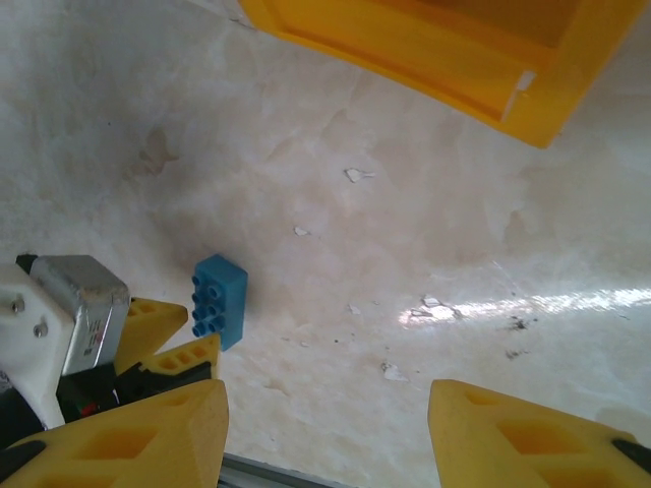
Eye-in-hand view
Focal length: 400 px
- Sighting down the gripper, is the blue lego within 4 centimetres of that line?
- no
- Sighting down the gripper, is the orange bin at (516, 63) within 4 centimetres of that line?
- no
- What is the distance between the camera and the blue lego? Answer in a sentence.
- The distance between the lens and the blue lego is 25.8 centimetres.
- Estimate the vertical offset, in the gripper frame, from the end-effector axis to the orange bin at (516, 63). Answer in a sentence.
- The gripper's vertical error to the orange bin at (516, 63), expressed in its own frame, is 7.1 centimetres up.
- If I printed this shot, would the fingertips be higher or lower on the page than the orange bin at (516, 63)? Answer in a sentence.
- In the shot, the fingertips appear lower than the orange bin at (516, 63).
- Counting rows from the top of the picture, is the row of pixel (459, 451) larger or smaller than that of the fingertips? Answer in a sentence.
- The row number is larger for pixel (459, 451).
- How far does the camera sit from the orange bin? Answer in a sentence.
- Along the camera's viewing axis, the orange bin is 10.5 centimetres out.
